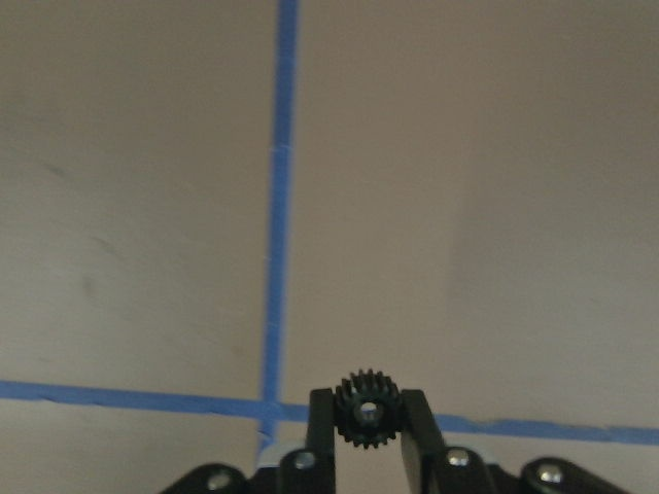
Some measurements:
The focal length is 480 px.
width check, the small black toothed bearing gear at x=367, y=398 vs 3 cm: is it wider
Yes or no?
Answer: No.
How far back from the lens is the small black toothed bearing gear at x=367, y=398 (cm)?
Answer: Maybe 14.2 cm.
